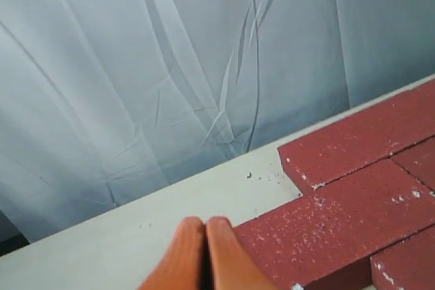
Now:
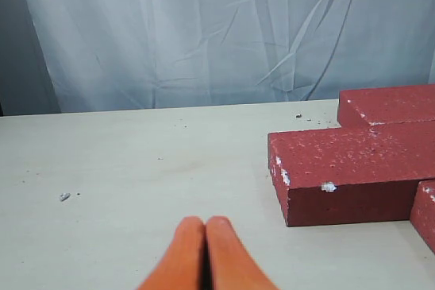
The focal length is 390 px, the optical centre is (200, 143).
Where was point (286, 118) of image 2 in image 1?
[239, 181]
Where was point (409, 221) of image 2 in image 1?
[373, 285]
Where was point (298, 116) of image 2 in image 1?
[248, 176]
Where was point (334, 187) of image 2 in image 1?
[302, 289]
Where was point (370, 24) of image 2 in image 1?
[282, 63]
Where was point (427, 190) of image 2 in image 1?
[379, 266]
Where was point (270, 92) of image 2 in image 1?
[215, 148]
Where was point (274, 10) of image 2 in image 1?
[192, 81]
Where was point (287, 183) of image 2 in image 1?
out of view
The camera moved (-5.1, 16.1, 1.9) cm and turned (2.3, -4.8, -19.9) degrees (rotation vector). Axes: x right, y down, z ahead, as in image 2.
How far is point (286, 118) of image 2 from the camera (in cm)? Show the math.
Same point in image 1: (239, 181)
Lens distortion: small
Corrected for the turn = (239, 181) rotated by (-2.3, 4.8, 19.9) degrees = (254, 214)
Shift in y = 214 - 118 = 96 px
Pixels from centre = 214 - 143 = 71 px
Depth = (focal length * move down - pixels from centre * move ahead) / shift = (390 * 16.1 - 71 * 1.9) / 96 = (6279 - 134.9) / 96 = 6144.1 / 96 = 64.0 cm
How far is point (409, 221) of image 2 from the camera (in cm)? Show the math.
Same point in image 1: (373, 285)
Lens distortion: small
Corrected for the turn = (373, 285) rotated by (-2.3, 4.8, 19.9) degrees = (351, 368)
Shift in y = 368 - 221 = 147 px
Pixels from centre = 368 - 143 = 225 px
Depth = (focal length * move down - pixels from centre * move ahead) / shift = (390 * 16.1 - 225 * 1.9) / 147 = (6279 - 427.5) / 147 = 5851.5 / 147 = 39.8 cm
